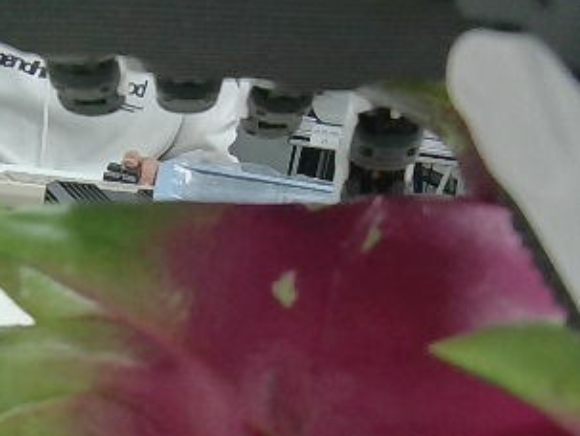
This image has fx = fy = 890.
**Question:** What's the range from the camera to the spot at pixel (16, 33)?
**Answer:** 3.9 inches

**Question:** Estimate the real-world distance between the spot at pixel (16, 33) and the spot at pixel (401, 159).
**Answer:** 4.2 inches

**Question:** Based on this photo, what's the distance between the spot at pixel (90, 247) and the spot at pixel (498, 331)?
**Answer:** 2.5 inches

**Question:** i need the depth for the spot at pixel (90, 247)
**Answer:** 5.4 inches

